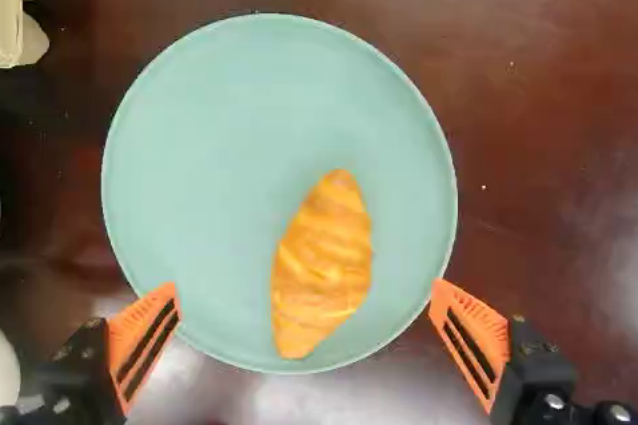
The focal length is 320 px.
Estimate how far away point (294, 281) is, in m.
0.204
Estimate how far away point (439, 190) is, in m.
0.207
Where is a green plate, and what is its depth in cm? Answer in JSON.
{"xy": [199, 146], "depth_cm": 23.0}
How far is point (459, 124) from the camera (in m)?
0.208
